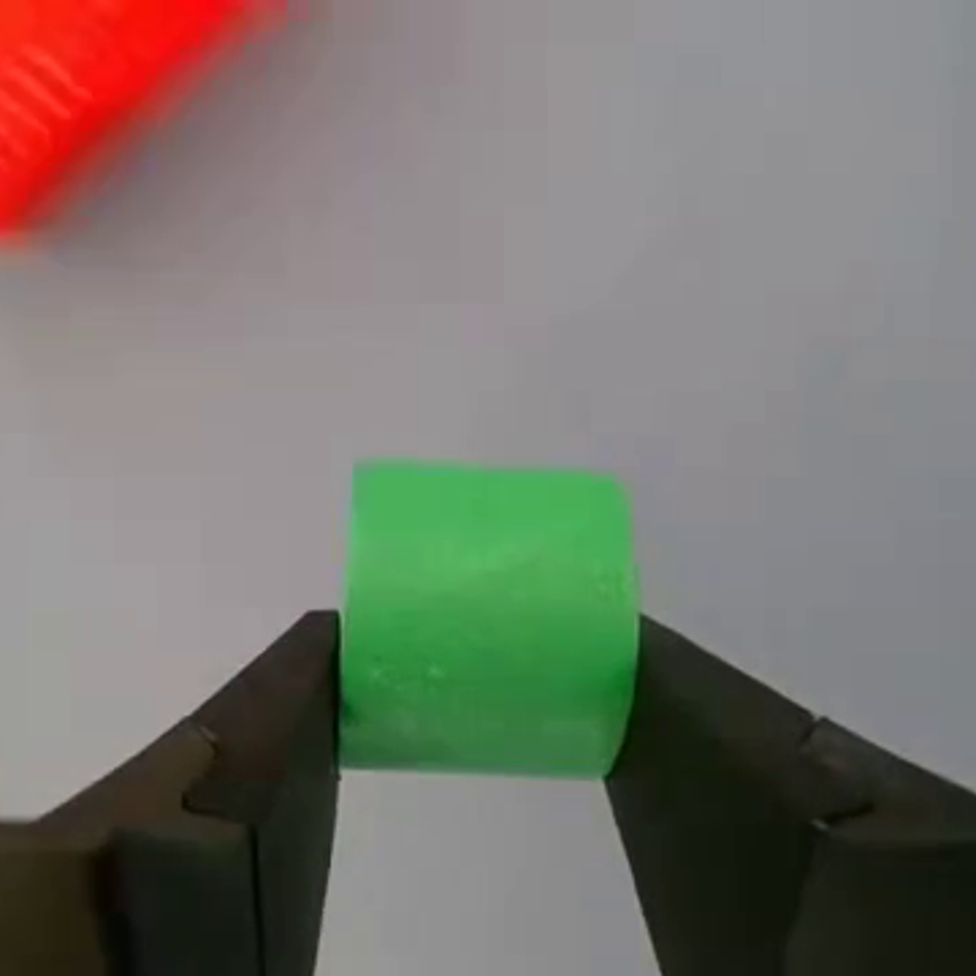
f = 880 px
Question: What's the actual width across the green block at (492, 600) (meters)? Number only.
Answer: 0.030

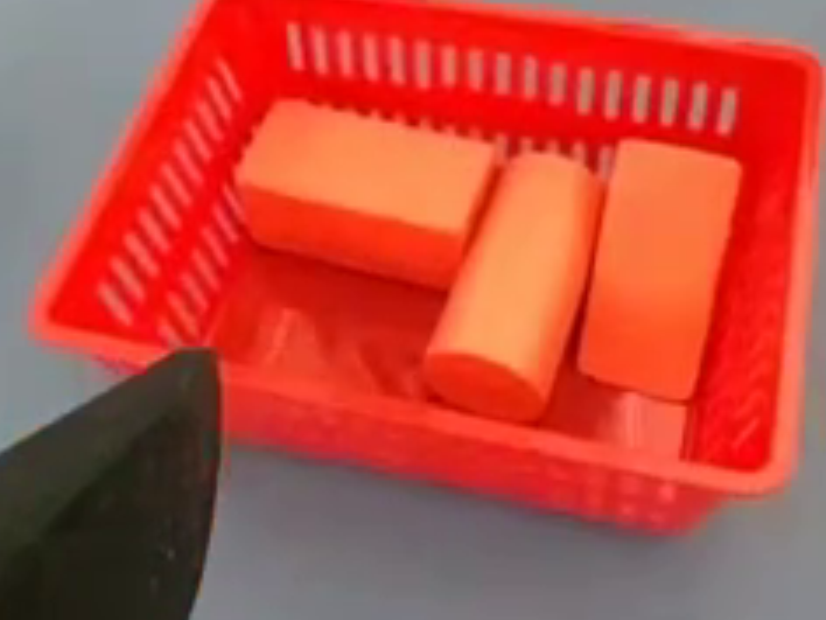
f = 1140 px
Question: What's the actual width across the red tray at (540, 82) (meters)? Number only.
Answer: 0.147

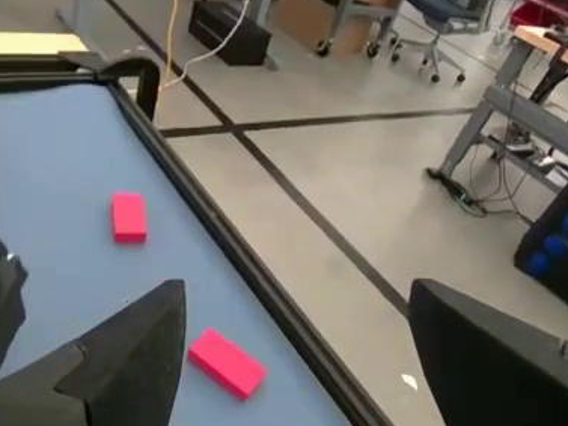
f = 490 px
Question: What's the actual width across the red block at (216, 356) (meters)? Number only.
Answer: 0.031

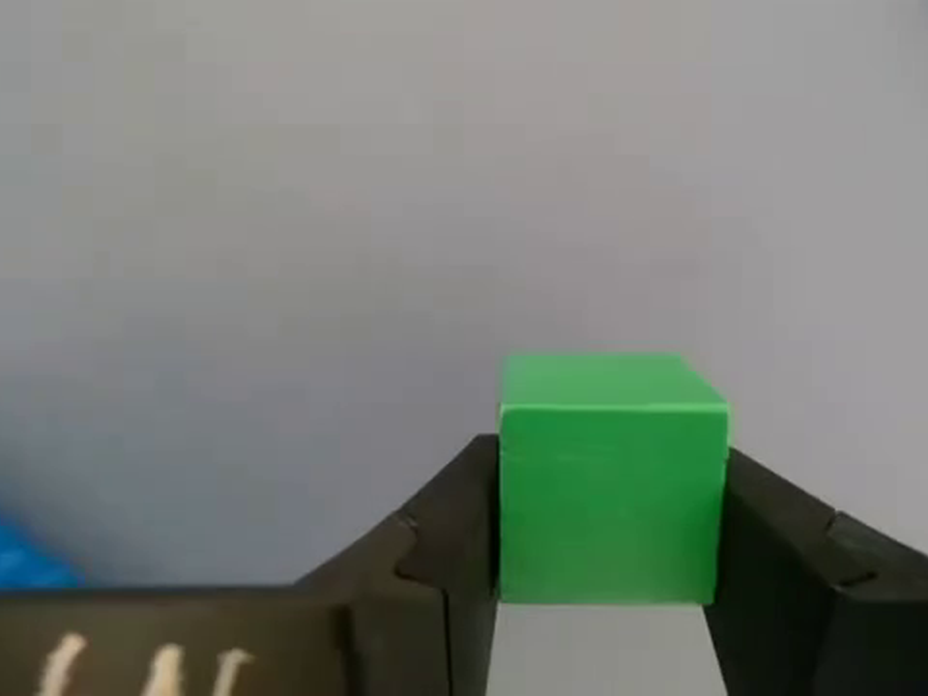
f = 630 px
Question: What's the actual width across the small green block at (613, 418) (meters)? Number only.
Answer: 0.030

